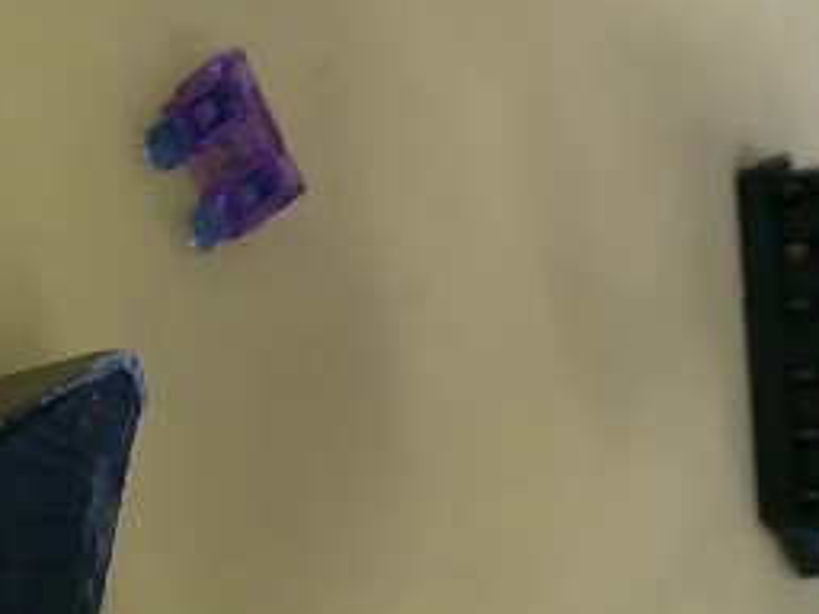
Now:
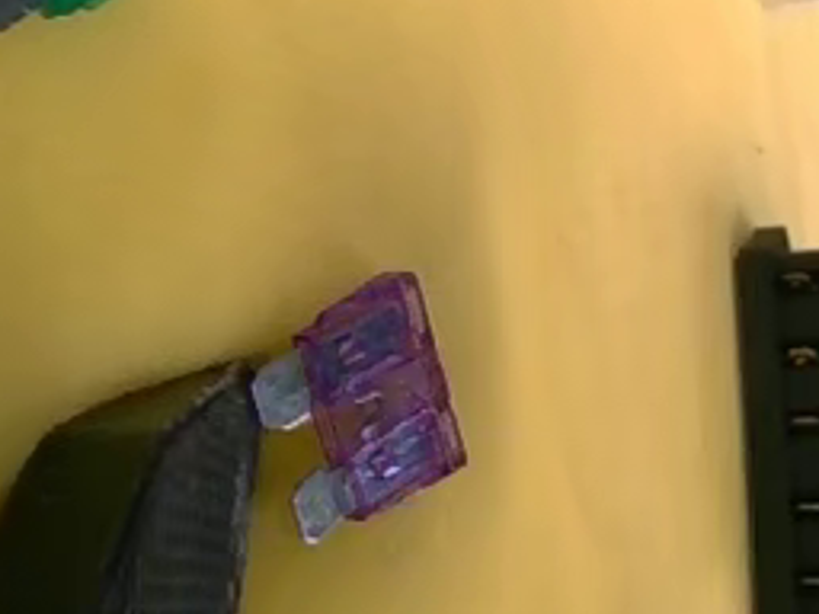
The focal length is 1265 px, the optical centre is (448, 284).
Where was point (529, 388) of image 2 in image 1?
[519, 223]
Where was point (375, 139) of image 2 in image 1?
[390, 33]
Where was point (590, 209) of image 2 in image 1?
[578, 110]
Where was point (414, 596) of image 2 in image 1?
[423, 331]
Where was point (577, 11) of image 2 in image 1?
out of view
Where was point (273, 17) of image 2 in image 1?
out of view
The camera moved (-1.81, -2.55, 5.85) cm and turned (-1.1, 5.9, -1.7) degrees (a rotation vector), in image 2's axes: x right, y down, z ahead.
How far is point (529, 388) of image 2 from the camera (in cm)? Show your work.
Match in image 1: (519, 223)
Lens distortion: small
Without the rotation = (519, 223) rotated by (1.1, -5.9, 1.7) degrees = (391, 199)
Parallax in y = 199 − 388 = -189 px
Pixels from centre = 199 − 284 = -85 px
Depth = (focal length × move down − pixels from centre × move ahead) / parallax = (1265 × (-2.55) − (-85) × 5.85) / (-189) = (-3225.75 − (-497.25)) / (-189) = -2728.5 / (-189) = 14.4 cm
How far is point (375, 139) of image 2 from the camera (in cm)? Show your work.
Match in image 1: (390, 33)
Lens distortion: small
Without the rotation = (390, 33) rotated by (1.1, -5.9, 1.7) degrees = (266, 1)
Parallax in y = 1 − 139 = -138 px
Pixels from centre = 1 − 284 = -283 px
Depth = (focal length × move down − pixels from centre × move ahead) / parallax = (1265 × (-2.55) − (-283) × 5.85) / (-138) = (-3225.75 − (-1655.55)) / (-138) = -1570.2 / (-138) = 11.4 cm
